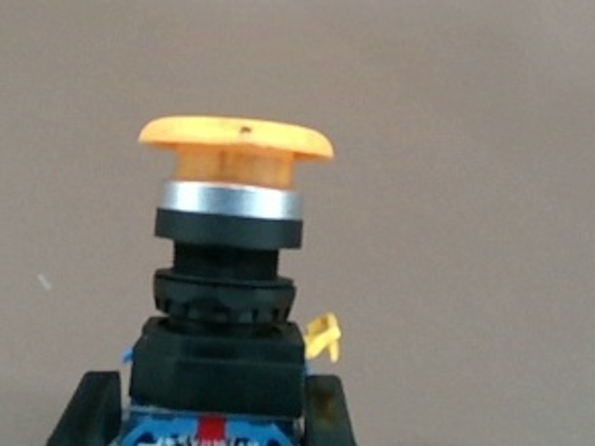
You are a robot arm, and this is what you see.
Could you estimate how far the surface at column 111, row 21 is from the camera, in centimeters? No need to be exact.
about 38 centimeters
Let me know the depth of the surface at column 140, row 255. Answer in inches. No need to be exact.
about 11 inches
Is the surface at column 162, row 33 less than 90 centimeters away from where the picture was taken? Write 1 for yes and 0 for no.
1
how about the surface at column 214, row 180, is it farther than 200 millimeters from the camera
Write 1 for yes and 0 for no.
0
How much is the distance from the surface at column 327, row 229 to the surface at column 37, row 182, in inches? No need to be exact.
about 5 inches
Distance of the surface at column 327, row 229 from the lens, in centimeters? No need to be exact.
about 30 centimeters
